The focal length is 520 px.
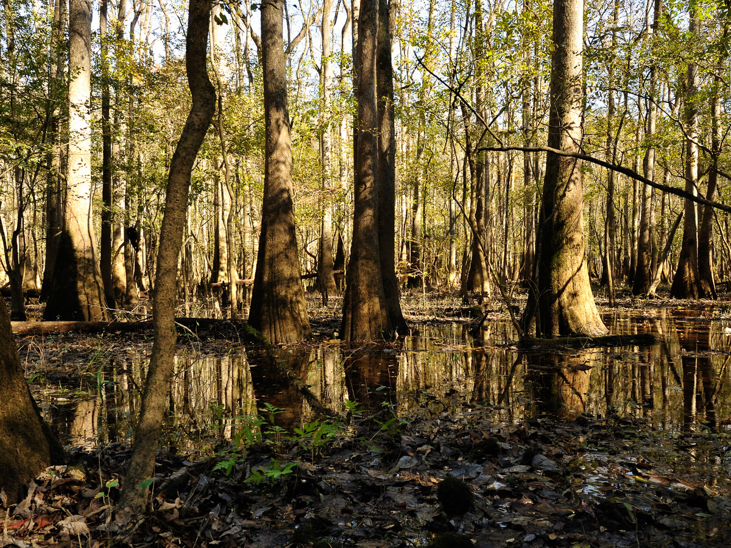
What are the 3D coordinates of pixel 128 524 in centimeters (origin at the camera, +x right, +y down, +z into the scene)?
(-109, 116, 247)

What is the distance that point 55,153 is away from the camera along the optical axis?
11758 mm

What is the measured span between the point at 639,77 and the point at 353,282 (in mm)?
6724

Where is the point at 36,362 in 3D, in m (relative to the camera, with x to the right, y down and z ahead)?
(-4.43, 1.19, 7.27)

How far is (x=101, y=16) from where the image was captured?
19.9 m

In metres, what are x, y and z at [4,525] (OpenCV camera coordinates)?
(-1.62, 1.13, 2.43)

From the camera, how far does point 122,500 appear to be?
2.57 m

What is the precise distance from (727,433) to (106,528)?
435cm

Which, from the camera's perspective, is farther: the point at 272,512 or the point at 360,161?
the point at 360,161

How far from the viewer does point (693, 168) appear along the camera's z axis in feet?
57.8

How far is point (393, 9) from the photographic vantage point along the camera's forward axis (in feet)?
51.5

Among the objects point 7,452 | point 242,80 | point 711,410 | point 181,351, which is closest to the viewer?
point 7,452

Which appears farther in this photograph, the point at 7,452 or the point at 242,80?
the point at 242,80

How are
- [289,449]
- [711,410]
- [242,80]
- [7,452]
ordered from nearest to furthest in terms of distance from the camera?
[7,452] < [289,449] < [711,410] < [242,80]

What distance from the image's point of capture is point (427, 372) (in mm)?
6948

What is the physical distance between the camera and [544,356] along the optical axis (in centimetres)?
806

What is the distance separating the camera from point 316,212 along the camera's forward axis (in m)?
21.3

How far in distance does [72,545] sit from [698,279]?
2029cm

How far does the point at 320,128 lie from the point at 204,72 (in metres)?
17.7

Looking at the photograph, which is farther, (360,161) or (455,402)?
(360,161)

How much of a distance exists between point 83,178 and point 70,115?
1.44 m

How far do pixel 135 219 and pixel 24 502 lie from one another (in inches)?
649

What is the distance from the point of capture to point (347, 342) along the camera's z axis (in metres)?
9.88
